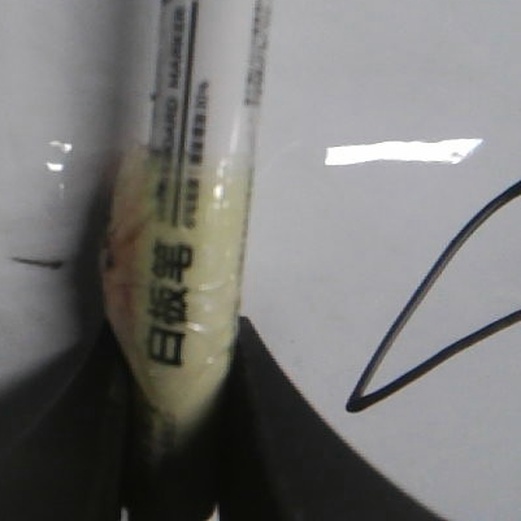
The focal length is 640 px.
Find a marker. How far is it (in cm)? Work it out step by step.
Location: (173, 260)
Opposite edges: (113, 198), (247, 212)
Size in the image = √((247 - 113)² + (212 - 198)²) = 135 px
Real size ≈ 2.2 cm
Distance from the camera = focal length · real size / size in the image = 640 · 2.2 / 135 = 10.4 cm
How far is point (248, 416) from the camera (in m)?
0.08
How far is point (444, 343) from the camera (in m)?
0.15
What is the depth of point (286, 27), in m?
0.12
